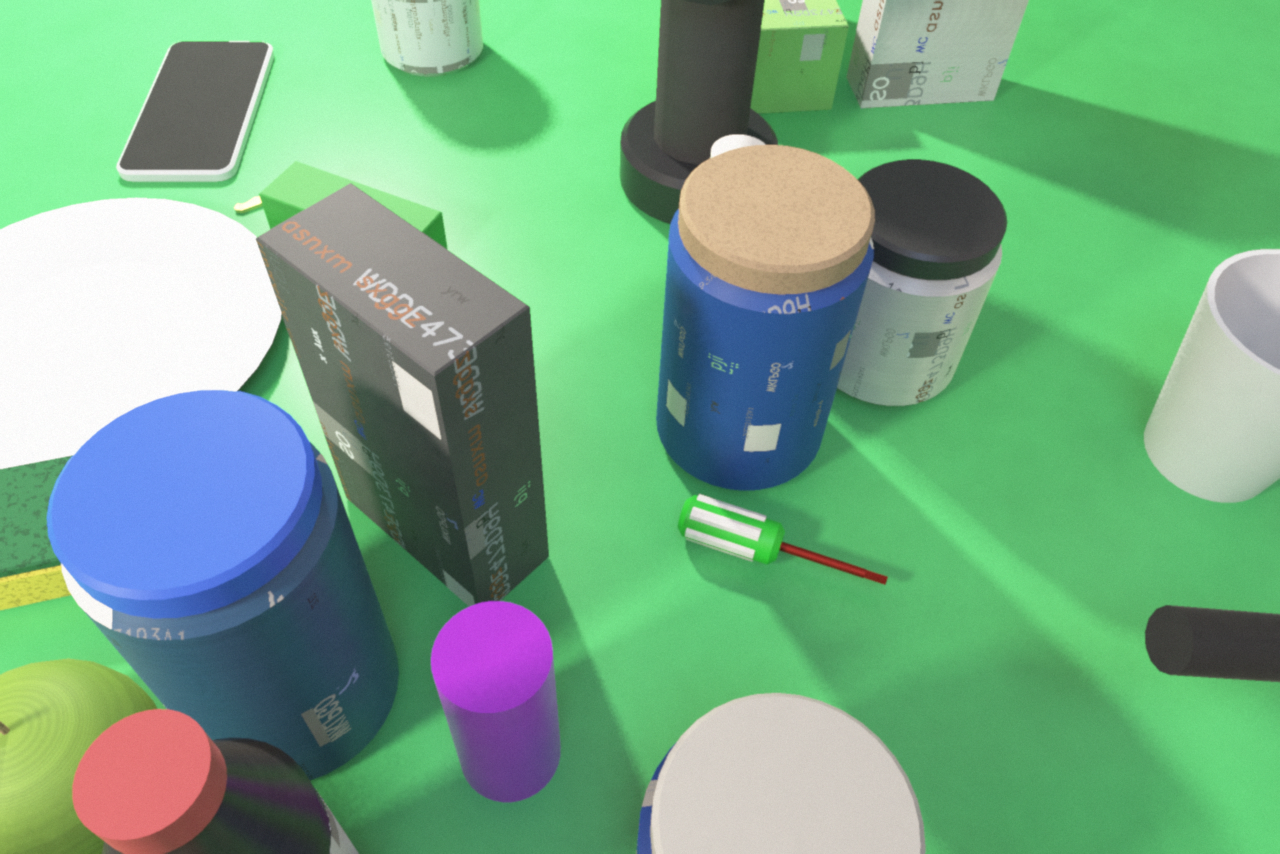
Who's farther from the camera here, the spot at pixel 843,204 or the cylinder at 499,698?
spot at pixel 843,204

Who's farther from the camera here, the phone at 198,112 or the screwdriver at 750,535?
phone

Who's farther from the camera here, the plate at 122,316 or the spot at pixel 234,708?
plate at 122,316

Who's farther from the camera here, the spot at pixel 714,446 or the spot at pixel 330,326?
spot at pixel 714,446

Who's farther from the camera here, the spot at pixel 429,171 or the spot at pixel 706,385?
spot at pixel 429,171

